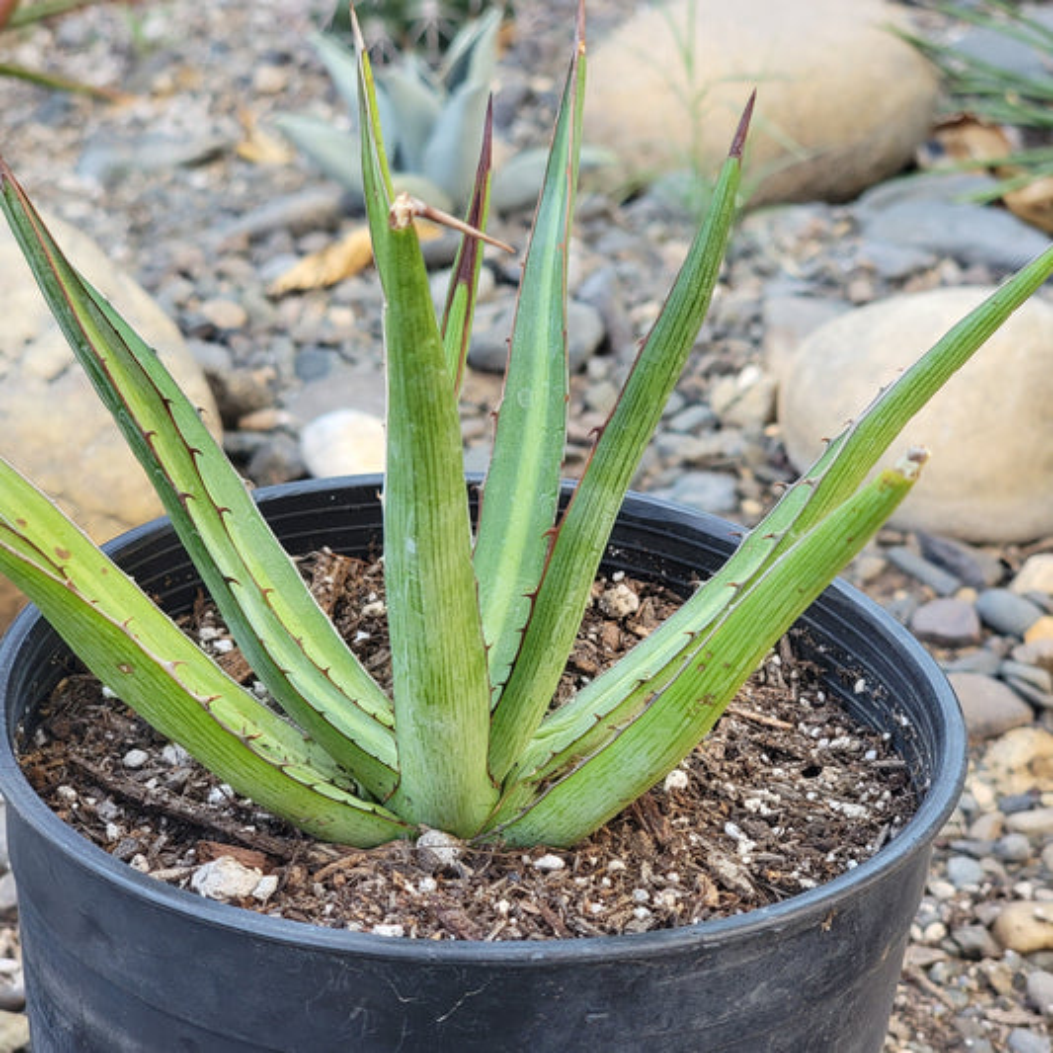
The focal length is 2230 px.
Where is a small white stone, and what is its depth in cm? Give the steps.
Position in the image: (226, 880)
Edges: (190, 880), (261, 878)
Span in pixels = sqrt((261 - 190)**2 + (880 - 878)**2) = 71 px
Actual span ~ 1.4 cm
Distance from the camera = focal length * actual span / span in pixels = 2230 * 1.4 / 71 = 44.0 cm
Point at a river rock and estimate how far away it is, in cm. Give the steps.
Position in the image: (342, 443)
Edges: (301, 449), (384, 439)
Span in pixels = sqrt((384 - 301)**2 + (449 - 439)**2) = 84 px
Actual span ~ 2.8 cm
Distance from the camera = focal length * actual span / span in pixels = 2230 * 2.8 / 84 = 74.3 cm
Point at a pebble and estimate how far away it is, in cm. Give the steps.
Position in the image: (961, 560)
Edges: (917, 538), (1000, 579)
Span in pixels = sqrt((1000 - 917)**2 + (579 - 538)**2) = 93 px
Actual span ~ 3.1 cm
Distance from the camera = focal length * actual span / span in pixels = 2230 * 3.1 / 93 = 74.3 cm
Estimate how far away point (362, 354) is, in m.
0.83
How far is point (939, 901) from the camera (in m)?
0.60
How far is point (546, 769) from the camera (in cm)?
44.6
